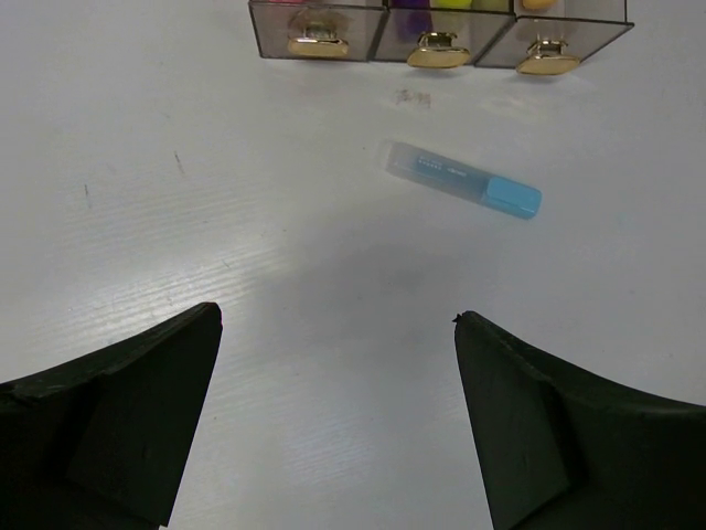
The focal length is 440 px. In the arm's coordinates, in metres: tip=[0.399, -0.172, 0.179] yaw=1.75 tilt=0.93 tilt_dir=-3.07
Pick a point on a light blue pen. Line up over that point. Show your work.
Light blue pen: at (410, 162)
Spot straight below the gripper: (314, 301)
Gap right in the picture ≈ 0.068 m
Gap up in the picture ≈ 0.100 m
Picture right, in the arm's axes = (cos(yaw), sin(yaw)) = (cos(1.75), sin(1.75)) = (-0.178, 0.984)
Picture up, in the arm's axes = (-sin(yaw), cos(yaw)) = (-0.984, -0.178)
Move = gap right · picture right + gap up · picture up = 0.068 · (-0.178, 0.984) + 0.100 · (-0.984, -0.178) = (-0.111, 0.049) m
New position = tip + move = (0.399, -0.172) + (-0.111, 0.049) = (0.288, -0.123) m
Length of the move = √((-0.111)² + 0.049²) = 0.121 m
Already lined up (within 0.02 m)? 0.121 ≥ 0.02, so no
